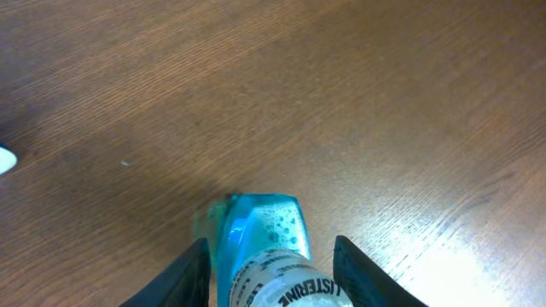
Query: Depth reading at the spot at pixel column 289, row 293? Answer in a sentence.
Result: In camera coordinates, the spot at pixel column 289, row 293 has a depth of 74 mm.
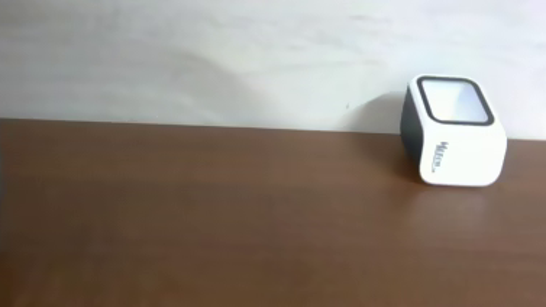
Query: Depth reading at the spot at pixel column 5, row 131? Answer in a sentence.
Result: In camera coordinates, the spot at pixel column 5, row 131 has a depth of 578 mm.
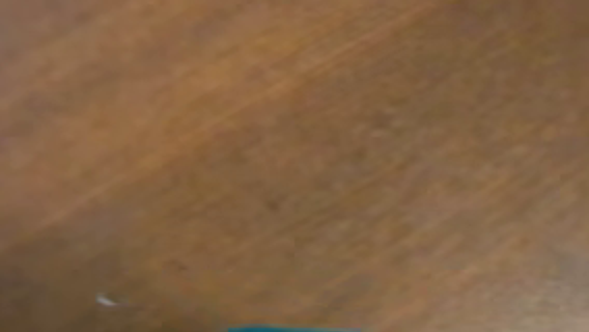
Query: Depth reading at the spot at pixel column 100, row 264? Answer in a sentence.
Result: In camera coordinates, the spot at pixel column 100, row 264 has a depth of 235 mm.
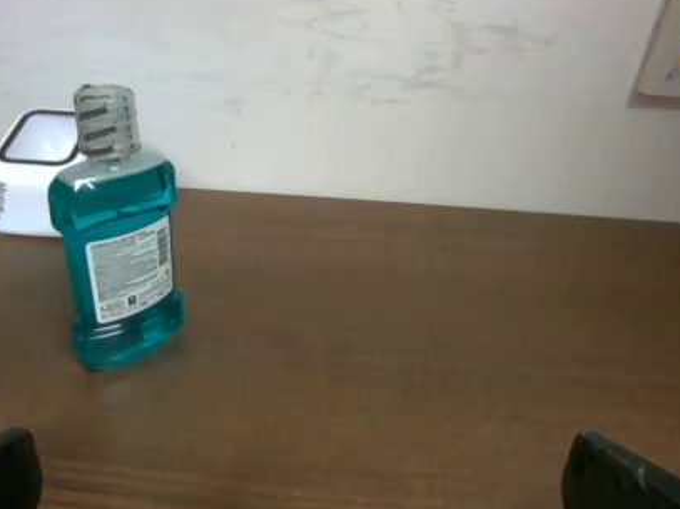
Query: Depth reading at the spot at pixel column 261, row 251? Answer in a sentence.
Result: In camera coordinates, the spot at pixel column 261, row 251 has a depth of 508 mm.
